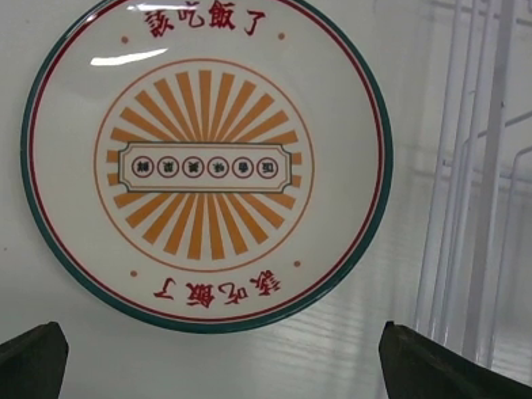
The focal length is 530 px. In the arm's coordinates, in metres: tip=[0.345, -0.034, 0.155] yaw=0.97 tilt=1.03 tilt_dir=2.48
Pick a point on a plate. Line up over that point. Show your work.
Plate: pixel (206, 144)
Where the gripper would land: (203, 345)
Offset right in the picture: about 0.002 m
Offset up in the picture: about 0.113 m
Picture right, in the arm's axes = (cos(yaw), sin(yaw)) = (cos(0.97), sin(0.97)) = (0.565, 0.825)
Picture up, in the arm's axes = (-sin(yaw), cos(yaw)) = (-0.825, 0.565)
Move = offset right * picture right + offset up * picture up = 0.002 * (0.565, 0.825) + 0.113 * (-0.825, 0.565) = (-0.092, 0.065) m
Target = tip + move = (0.345, -0.034) + (-0.092, 0.065) = (0.253, 0.031) m
Distance to move = sqrt((-0.092)^2 + 0.065^2) = 0.113 m
Lined up before the move (within 0.02 m)? 0.113 >= 0.02, so no
